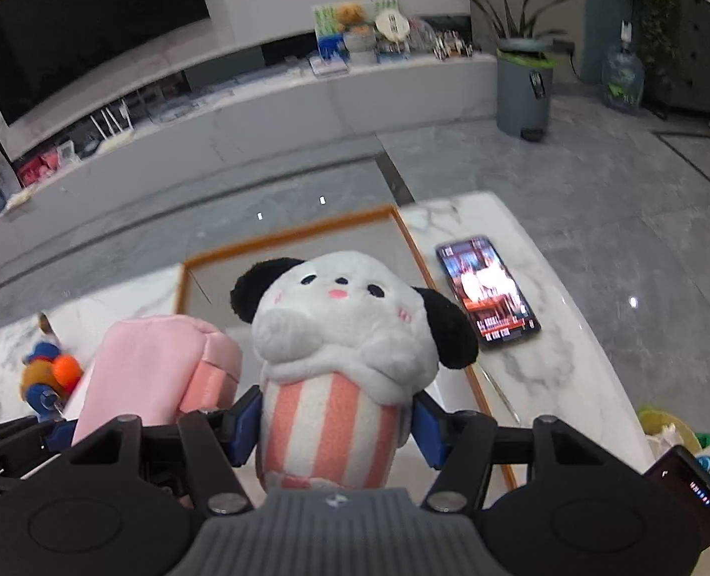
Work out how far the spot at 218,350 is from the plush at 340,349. About 8.2 cm.
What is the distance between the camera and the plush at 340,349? About 10.9 cm.
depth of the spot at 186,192 About 148.1 cm.
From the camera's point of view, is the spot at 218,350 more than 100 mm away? Yes.
